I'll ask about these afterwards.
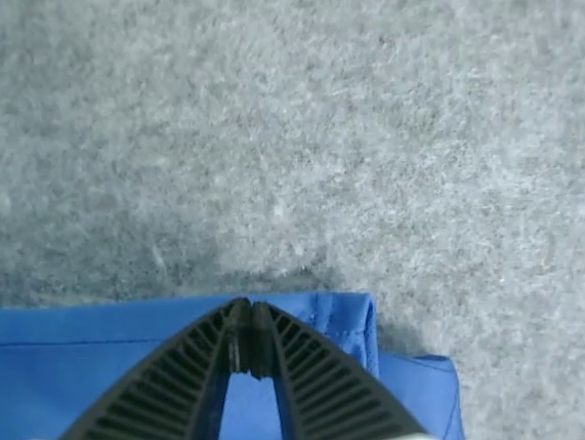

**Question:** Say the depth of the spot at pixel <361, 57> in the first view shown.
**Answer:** It's about 6.6 inches away.

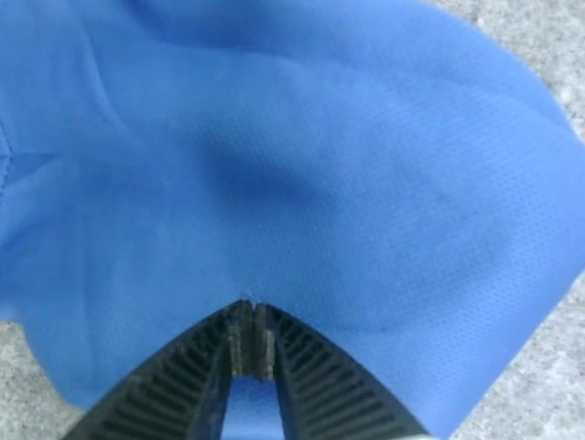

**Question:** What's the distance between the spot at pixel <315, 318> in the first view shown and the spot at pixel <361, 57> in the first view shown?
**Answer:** About 3.7 inches.

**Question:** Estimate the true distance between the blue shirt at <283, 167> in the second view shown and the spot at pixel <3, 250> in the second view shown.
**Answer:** Just about 3.8 inches.

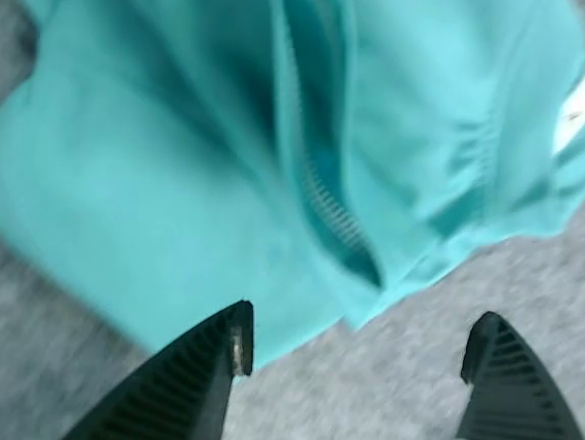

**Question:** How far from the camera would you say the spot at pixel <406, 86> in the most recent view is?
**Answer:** Depth: 6.0 inches.

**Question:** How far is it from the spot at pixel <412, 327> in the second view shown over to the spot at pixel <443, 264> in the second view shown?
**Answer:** Around 0.8 inches, point to point.

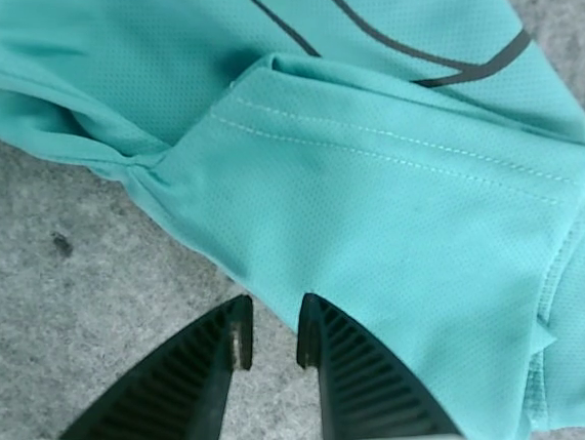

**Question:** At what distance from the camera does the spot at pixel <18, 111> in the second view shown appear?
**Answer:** It's 6.0 inches away.

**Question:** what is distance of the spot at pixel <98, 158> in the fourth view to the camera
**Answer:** 5.0 inches or so.

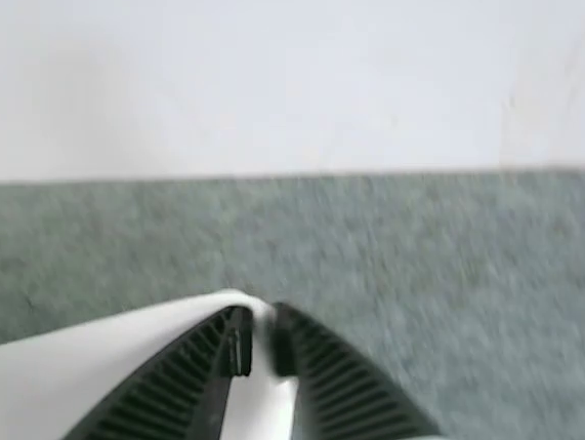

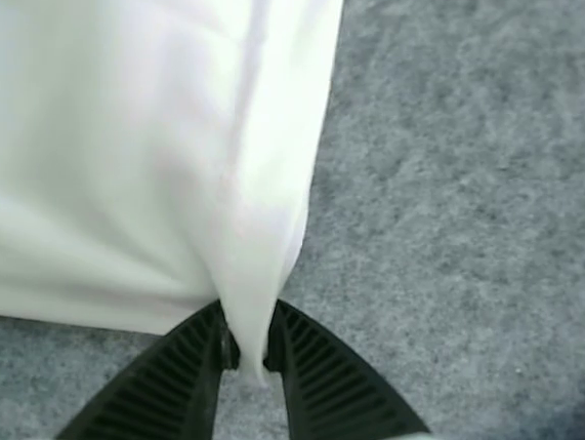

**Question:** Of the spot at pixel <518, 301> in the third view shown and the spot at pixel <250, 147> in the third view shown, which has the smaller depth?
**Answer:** The spot at pixel <250, 147> in the third view shown, by the look of it.

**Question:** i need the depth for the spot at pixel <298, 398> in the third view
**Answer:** It's roughly 7.4 inches from the lens.

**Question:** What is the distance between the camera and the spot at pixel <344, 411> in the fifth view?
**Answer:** Approximately 3.4 inches.

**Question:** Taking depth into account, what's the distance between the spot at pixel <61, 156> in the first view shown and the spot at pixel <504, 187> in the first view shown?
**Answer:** They're about 6.2 inches apart.

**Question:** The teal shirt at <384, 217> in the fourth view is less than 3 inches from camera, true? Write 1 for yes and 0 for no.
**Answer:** 0

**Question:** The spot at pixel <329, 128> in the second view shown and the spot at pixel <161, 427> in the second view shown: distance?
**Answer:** roughly 3.5 inches

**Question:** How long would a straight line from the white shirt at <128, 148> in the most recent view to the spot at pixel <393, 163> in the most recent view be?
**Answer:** Straight line: 2.9 inches.

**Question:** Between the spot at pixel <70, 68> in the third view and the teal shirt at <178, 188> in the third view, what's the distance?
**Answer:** Looks like 2.0 inches.

